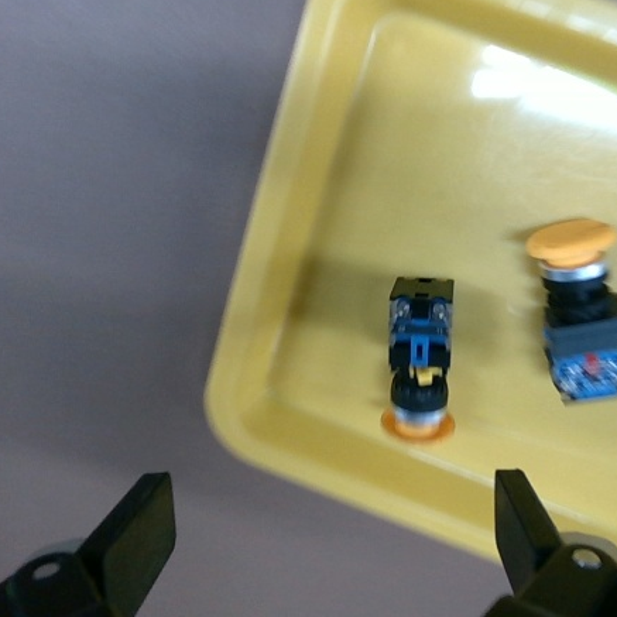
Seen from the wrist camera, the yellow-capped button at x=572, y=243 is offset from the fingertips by 100mm to the right.
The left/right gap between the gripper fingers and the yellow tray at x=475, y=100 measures 60mm to the right.
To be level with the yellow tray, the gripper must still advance 102mm.
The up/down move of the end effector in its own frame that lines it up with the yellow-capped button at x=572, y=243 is 67mm up.
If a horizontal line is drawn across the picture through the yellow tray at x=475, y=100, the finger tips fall below it.
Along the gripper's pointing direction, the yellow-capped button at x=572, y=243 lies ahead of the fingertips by 83mm.
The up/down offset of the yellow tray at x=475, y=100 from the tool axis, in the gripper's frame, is 131mm up.
